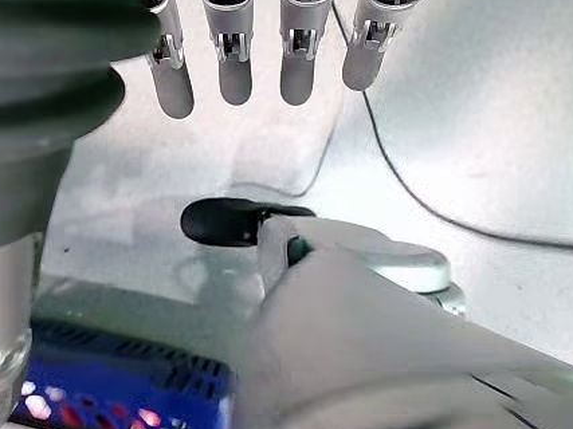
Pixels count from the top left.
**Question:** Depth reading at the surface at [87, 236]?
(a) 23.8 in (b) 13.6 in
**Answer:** (a) 23.8 in

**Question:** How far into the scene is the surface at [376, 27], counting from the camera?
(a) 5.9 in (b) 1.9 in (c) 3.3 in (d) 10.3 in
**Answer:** (a) 5.9 in

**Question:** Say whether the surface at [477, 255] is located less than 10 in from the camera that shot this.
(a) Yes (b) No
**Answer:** (b) No

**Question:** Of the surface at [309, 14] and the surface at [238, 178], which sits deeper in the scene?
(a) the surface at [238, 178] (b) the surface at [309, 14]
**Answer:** (a) the surface at [238, 178]

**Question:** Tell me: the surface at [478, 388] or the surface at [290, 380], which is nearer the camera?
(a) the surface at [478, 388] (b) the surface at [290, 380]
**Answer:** (a) the surface at [478, 388]

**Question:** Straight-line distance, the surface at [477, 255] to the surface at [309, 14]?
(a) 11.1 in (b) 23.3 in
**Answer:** (b) 23.3 in

